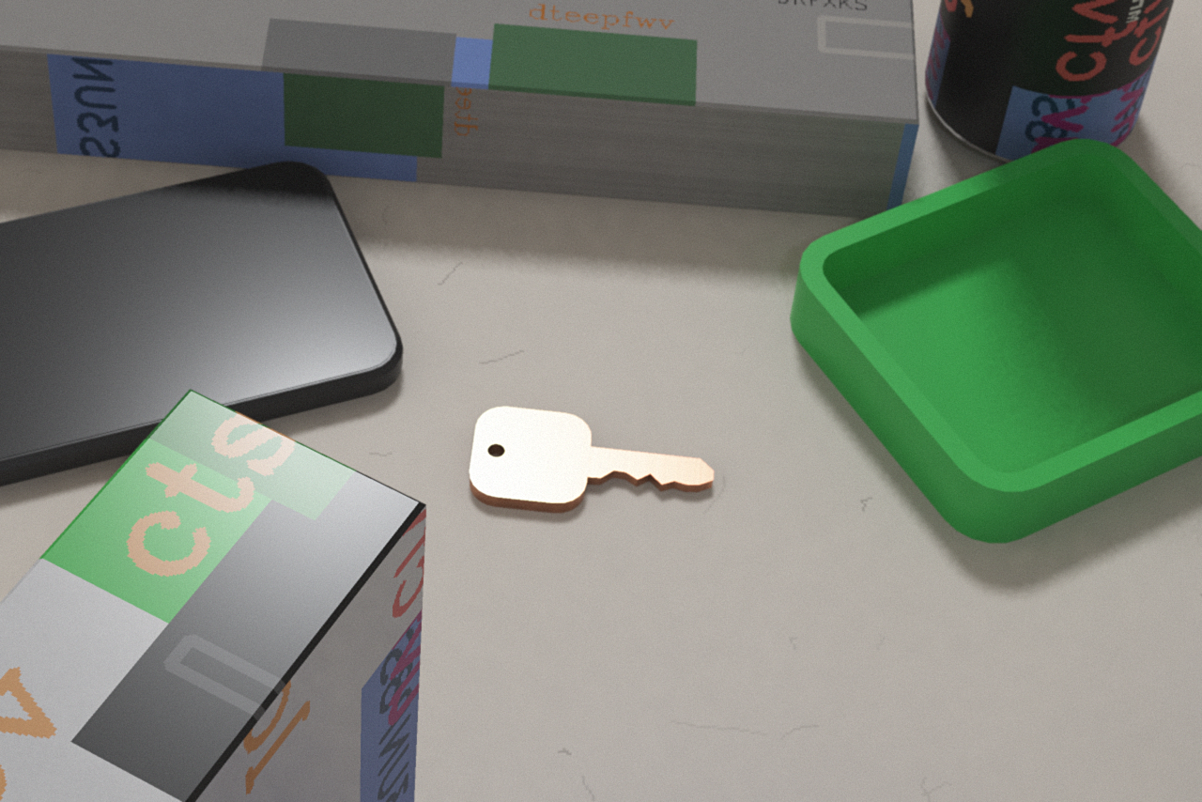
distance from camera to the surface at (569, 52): 62.6 cm
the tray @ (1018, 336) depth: 62.0 cm
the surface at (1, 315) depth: 59.4 cm
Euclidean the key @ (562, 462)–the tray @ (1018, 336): 11.2 cm
